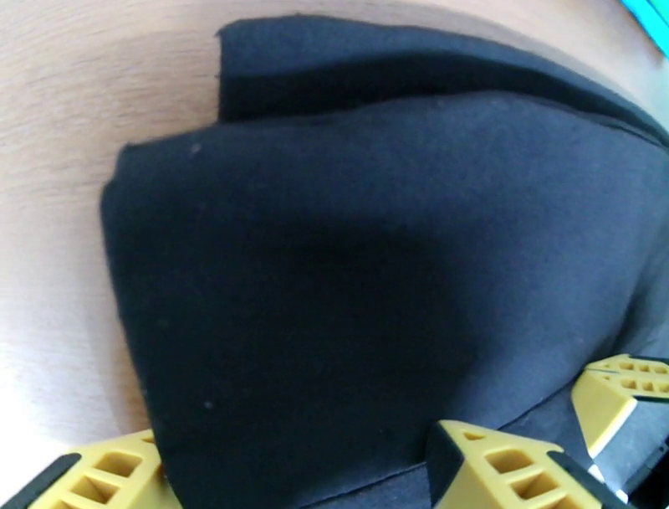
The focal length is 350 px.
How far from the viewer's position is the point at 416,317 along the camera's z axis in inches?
3.31

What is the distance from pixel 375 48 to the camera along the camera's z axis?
0.220 ft

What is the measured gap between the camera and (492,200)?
3.15 inches

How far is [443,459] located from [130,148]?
0.107m

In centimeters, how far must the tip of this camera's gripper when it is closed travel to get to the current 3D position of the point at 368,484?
2.7

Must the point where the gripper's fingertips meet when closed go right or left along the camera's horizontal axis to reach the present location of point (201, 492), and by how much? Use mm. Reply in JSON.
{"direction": "left", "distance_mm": 32}

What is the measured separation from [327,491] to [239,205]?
0.284ft

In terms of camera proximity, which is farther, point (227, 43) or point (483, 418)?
point (483, 418)

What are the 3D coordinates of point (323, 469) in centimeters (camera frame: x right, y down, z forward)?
(0.1, 5.8, 8.8)

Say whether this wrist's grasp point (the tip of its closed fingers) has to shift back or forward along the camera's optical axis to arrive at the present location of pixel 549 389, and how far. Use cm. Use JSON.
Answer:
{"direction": "forward", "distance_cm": 2.5}

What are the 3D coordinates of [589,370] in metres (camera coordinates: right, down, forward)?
(0.126, 0.049, 0.120)

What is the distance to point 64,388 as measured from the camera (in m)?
0.074

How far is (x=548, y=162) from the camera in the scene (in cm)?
8.1

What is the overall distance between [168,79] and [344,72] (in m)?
0.038

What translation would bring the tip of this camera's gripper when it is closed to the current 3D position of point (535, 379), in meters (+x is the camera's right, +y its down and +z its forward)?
(0.078, -0.005, 0.017)

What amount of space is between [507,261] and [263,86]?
7.6 cm

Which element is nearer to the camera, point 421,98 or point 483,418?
point 421,98

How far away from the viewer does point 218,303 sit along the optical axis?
0.069 m

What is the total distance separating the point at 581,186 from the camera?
0.089 meters

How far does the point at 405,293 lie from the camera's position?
8.1 centimetres

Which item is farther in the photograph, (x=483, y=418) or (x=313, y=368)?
(x=483, y=418)

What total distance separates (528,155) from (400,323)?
5.7cm

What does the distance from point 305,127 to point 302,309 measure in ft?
0.122

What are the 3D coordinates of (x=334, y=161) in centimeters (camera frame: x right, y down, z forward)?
(0.3, -2.0, 6.6)

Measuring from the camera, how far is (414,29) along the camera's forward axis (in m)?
0.068
